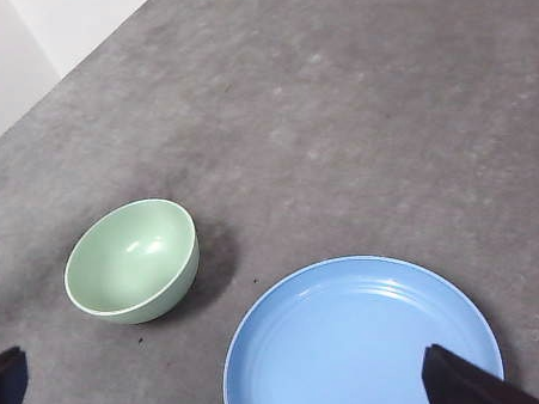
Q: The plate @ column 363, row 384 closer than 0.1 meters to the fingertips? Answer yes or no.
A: no
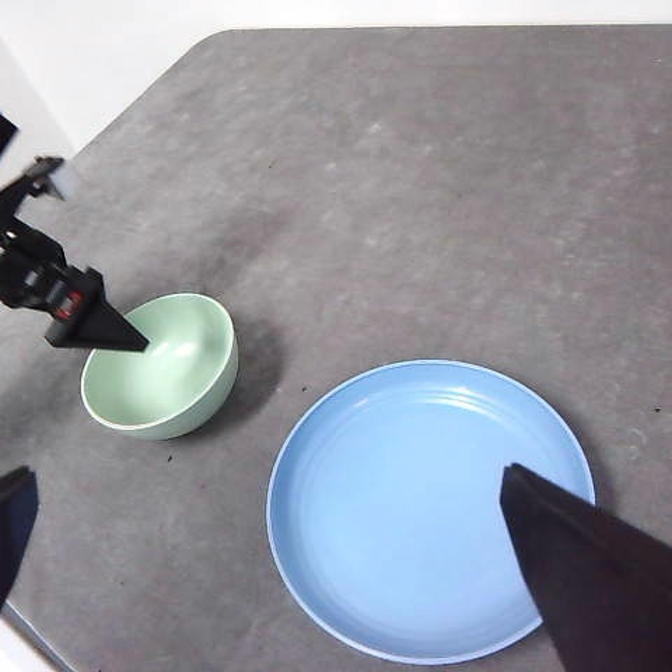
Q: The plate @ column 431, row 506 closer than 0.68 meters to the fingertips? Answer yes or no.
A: yes
